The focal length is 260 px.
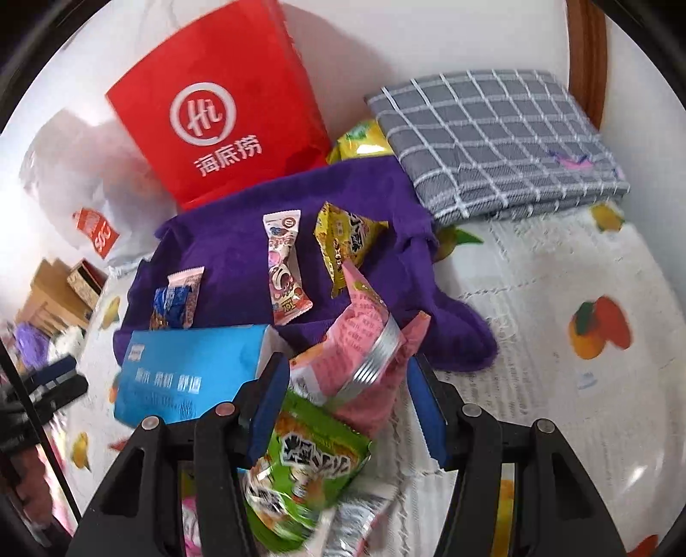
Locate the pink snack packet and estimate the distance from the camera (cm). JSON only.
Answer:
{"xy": [365, 343], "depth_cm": 11.6}

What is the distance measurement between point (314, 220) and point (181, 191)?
211 mm

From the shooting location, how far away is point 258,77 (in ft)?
0.631

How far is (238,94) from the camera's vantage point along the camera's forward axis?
0.204 metres

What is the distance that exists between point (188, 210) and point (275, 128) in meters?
0.184

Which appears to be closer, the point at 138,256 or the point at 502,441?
the point at 502,441

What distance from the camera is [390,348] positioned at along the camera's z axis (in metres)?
0.113

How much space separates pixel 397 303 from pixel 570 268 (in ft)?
0.543

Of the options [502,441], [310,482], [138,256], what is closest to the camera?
[502,441]

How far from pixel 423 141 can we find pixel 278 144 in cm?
16.1

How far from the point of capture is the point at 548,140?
0.226 metres

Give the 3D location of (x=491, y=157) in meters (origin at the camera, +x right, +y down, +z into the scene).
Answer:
(0.153, -0.145, 0.228)

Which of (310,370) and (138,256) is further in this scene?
(138,256)

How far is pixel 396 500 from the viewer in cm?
12.1

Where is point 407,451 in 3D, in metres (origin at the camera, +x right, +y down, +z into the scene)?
(0.036, 0.098, 0.139)

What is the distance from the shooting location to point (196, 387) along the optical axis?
13.0 centimetres

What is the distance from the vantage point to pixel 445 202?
21.3 centimetres

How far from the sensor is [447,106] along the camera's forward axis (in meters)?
0.256
